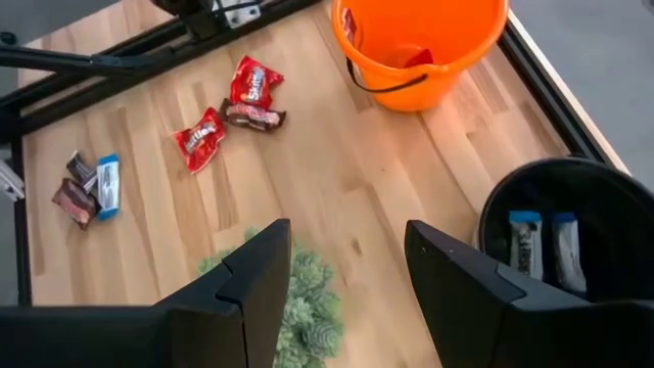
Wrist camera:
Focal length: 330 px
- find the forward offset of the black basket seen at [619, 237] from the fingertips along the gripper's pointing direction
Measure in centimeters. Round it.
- 17 cm ahead.
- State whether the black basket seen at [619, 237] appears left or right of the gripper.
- Right.
